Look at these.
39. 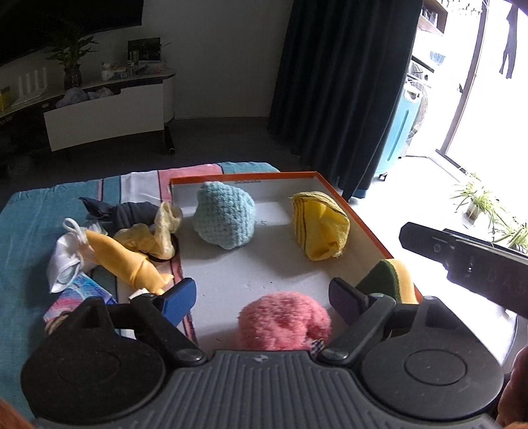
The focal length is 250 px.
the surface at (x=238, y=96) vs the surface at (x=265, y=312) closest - the surface at (x=265, y=312)
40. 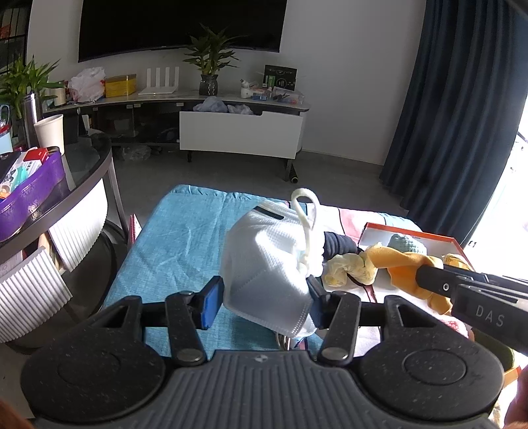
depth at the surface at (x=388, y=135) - 151.7 cm
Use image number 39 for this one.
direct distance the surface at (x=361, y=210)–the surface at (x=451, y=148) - 177.2 cm
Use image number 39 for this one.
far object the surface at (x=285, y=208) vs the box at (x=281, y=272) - the surface at (x=285, y=208)
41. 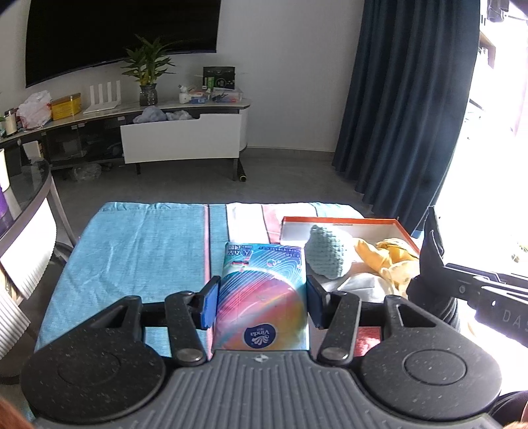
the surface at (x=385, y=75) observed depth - 106.8 cm
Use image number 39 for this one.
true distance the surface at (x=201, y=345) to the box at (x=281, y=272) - 12.1 cm
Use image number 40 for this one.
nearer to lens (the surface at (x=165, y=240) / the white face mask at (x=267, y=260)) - the white face mask at (x=267, y=260)
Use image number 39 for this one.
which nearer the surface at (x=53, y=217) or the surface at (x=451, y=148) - the surface at (x=53, y=217)
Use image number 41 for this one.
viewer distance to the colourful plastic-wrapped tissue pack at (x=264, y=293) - 12.8 cm
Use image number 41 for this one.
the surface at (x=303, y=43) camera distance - 121.5 cm
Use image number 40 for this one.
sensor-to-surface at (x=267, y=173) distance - 142.8 cm
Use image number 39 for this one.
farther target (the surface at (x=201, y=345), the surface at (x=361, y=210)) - the surface at (x=361, y=210)
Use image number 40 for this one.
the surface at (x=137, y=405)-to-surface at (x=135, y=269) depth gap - 27.4 cm
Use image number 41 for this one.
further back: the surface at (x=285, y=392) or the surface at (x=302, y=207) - the surface at (x=302, y=207)
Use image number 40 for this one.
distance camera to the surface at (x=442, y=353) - 5.0 cm
